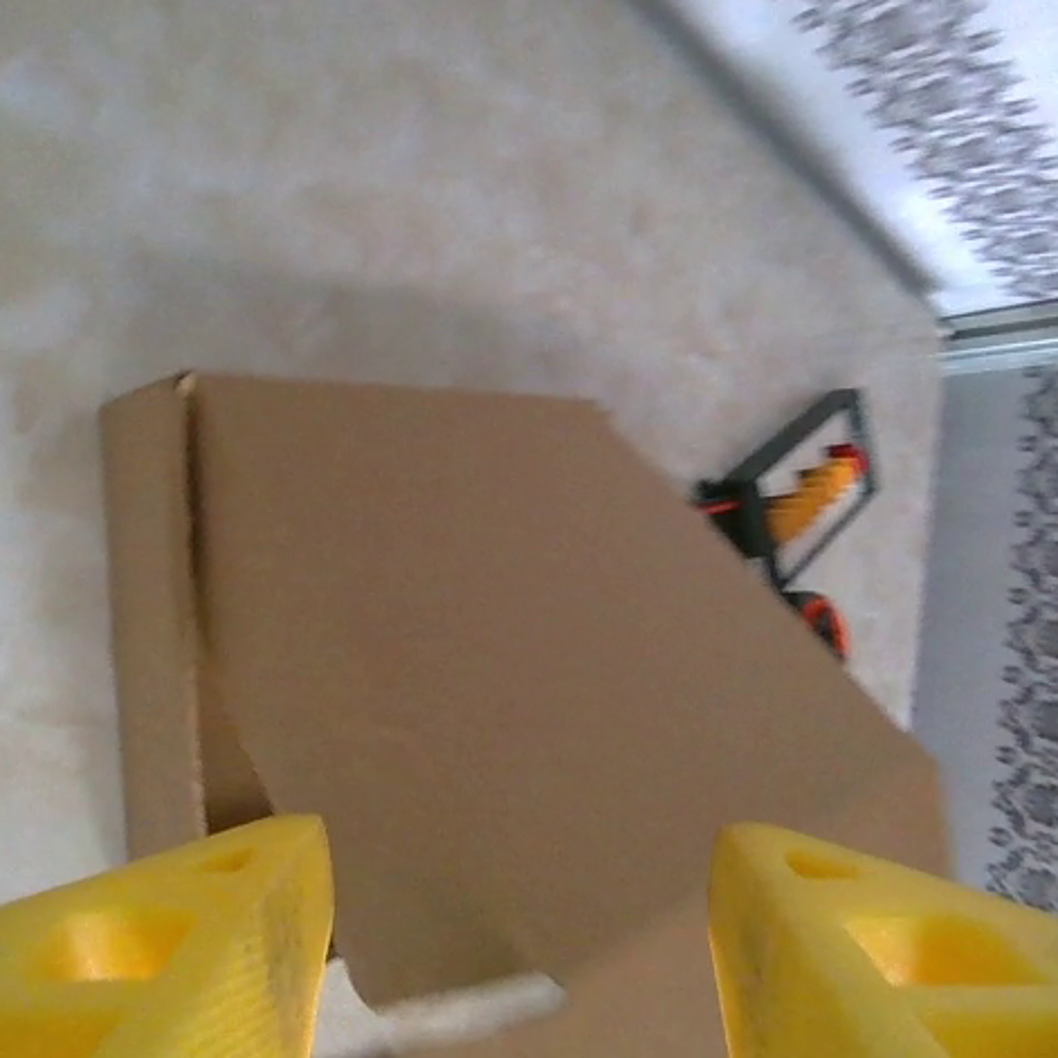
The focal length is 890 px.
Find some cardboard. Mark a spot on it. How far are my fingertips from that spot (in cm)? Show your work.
Where the fingertips would meet: pixel (520, 862), depth ≈ 9.4 cm
Cardboard: pixel (430, 621), depth ≈ 18.1 cm
Ahead = object depth - fingertip depth = 18.1 - 9.4 = 8.7 cm
Right of the fingertips ≈ -1.8 cm
Down from the fingertips ≈ -1.8 cm
Total distance = √(ahead² + right² + down²) = √(8.7² + (-1.8)² + (-1.8)²) = 9.1 cm
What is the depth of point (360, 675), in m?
0.164
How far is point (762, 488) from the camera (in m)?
0.450
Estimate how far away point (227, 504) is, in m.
0.194
